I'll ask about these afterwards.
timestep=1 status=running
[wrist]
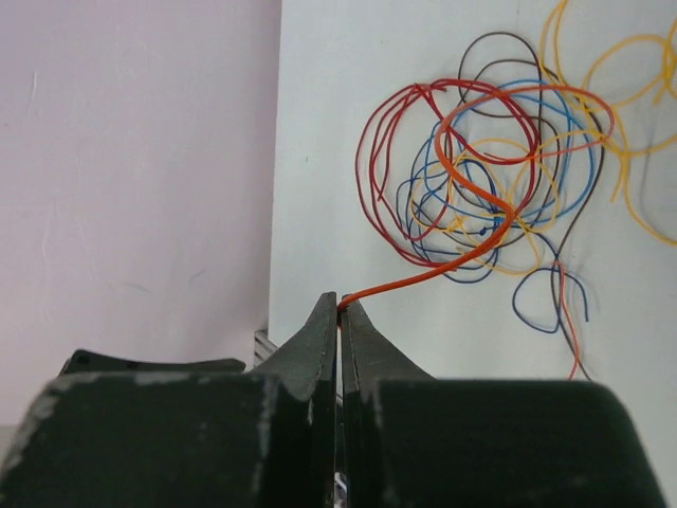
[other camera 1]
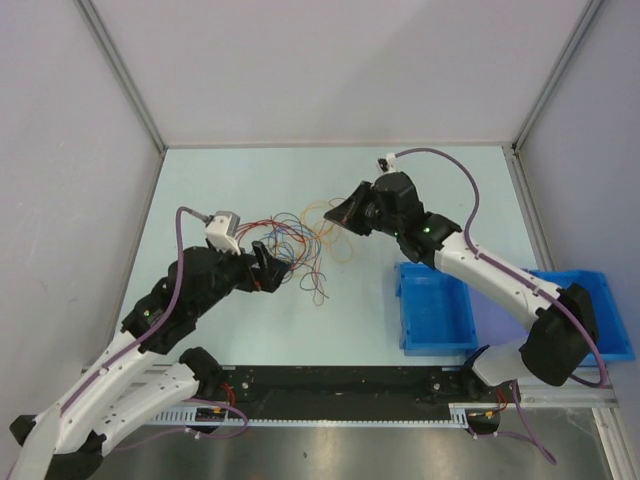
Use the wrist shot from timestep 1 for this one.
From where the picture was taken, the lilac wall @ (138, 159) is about 622 mm away.
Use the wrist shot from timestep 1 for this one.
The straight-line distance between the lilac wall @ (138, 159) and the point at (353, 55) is 356 mm.
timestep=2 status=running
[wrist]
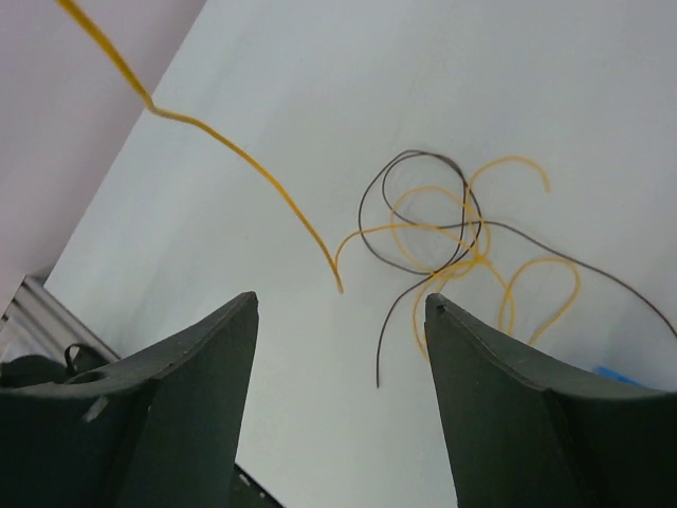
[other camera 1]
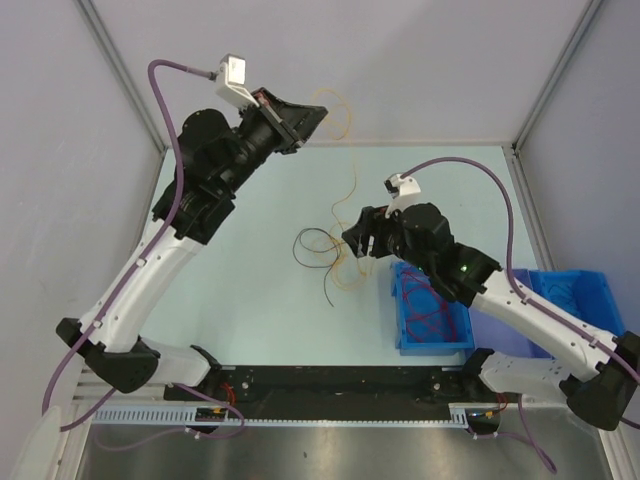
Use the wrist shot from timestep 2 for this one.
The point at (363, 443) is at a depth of 382 mm.
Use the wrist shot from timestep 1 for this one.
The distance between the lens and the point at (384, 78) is 474 mm.
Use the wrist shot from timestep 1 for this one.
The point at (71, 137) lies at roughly 568 mm from the camera.
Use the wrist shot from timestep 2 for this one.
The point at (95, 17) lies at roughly 597 mm from the camera.
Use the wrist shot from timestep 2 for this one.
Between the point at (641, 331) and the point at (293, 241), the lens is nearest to the point at (641, 331).
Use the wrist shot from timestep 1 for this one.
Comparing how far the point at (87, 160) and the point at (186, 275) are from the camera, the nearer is the point at (87, 160).
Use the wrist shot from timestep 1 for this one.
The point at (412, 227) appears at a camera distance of 450 mm.
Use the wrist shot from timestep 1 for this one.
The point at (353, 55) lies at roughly 517 mm from the camera.
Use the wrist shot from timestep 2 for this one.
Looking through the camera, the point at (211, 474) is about 100 mm away.
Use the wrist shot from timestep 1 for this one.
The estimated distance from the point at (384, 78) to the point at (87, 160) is 432 mm.
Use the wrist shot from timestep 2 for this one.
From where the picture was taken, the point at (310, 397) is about 415 mm away.
